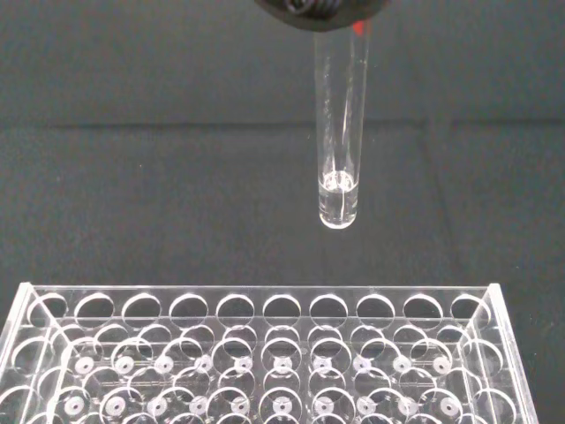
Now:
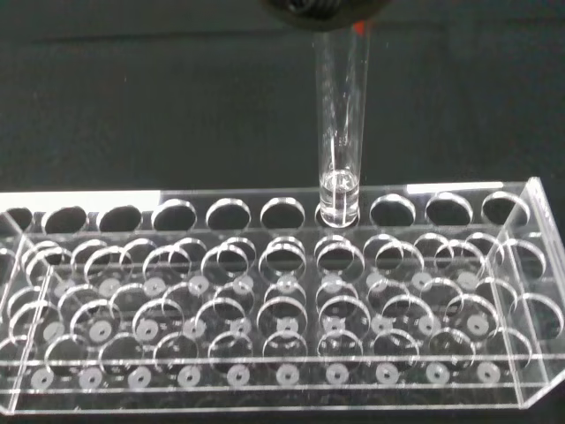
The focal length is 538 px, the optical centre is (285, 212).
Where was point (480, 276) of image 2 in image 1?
[452, 364]
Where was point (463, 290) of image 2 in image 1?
[436, 377]
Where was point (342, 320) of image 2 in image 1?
[331, 402]
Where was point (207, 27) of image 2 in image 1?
[215, 119]
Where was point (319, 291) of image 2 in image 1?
[311, 375]
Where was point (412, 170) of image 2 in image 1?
[394, 258]
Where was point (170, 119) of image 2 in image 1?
[180, 205]
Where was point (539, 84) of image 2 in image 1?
[507, 182]
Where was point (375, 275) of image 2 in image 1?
[360, 359]
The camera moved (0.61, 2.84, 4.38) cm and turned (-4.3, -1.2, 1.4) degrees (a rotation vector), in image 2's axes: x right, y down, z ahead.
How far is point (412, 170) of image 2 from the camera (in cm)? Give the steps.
Match in image 1: (394, 258)
Lens distortion: small
With the camera's turn undone = (394, 258) rotated by (4.3, 1.2, -1.4) degrees = (406, 215)
Disparity in y = 215 − 170 = 45 px
Pixels from centre = 215 − 212 = 3 px
Depth = (focal length × move down − pixels from centre × move ahead) ÷ disparity = (538 × 2.84 − 3 × 4.38) ÷ 45 = (1527.92 − 13.14) ÷ 45 = 1514.78 ÷ 45 = 33.7 cm
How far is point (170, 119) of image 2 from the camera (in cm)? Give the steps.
Match in image 1: (180, 205)
Lens distortion: small
With the camera's turn undone = (180, 205) rotated by (4.3, 1.2, -1.4) degrees = (191, 167)
Disparity in y = 167 − 119 = 48 px
Pixels from centre = 167 − 212 = -45 px
Depth = (focal length × move down − pixels from centre × move ahead) ÷ disparity = (538 × 2.84 − (-45) × 4.38) ÷ 48 = (1527.92 − (-197.1)) ÷ 48 = 1725.02 ÷ 48 = 35.9 cm
